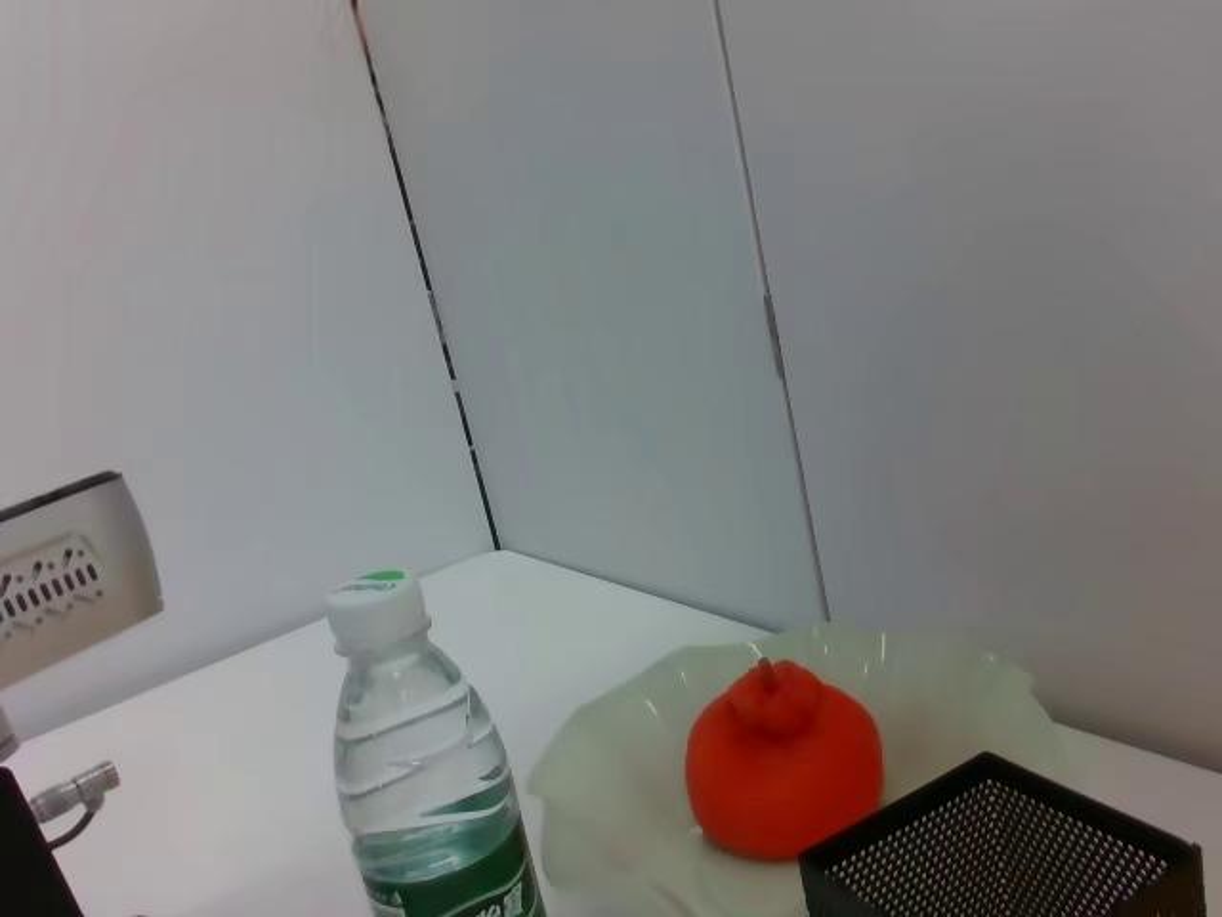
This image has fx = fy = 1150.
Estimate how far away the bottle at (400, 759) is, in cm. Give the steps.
Actual size ≈ 5.7 cm
Edge pixels: (336, 775), (497, 735)
Size in pixels = √((497 - 336)² + (775 - 735)²) = 166 px
Depth = focal length · actual size / size in pixels = 1150 · 5.7 / 166 = 39.5 cm
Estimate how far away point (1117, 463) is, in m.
0.493
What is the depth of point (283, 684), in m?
0.821
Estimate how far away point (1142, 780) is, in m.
0.498
